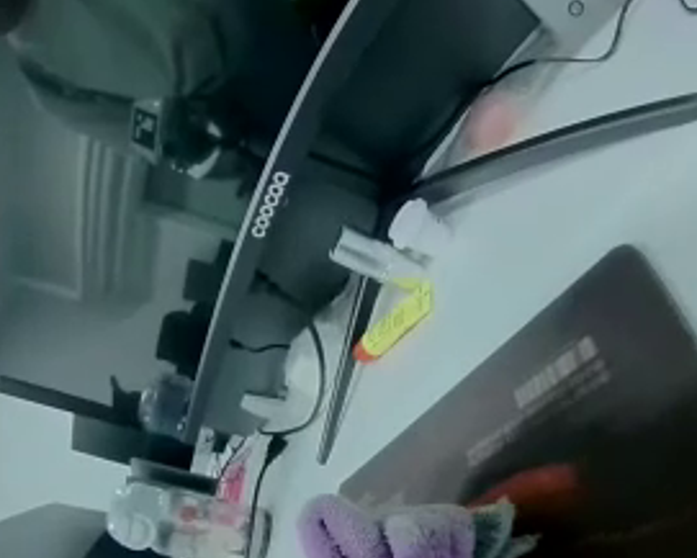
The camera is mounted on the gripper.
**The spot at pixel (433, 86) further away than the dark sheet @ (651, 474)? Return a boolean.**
True

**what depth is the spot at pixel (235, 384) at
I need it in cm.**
~53.2 centimeters.

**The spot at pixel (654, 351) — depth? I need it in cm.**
~9.2 centimeters.

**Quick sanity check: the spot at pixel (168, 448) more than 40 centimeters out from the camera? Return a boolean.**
True

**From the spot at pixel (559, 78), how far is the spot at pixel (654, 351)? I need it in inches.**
~7.3 inches.

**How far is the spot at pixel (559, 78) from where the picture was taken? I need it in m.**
~0.211 meters.

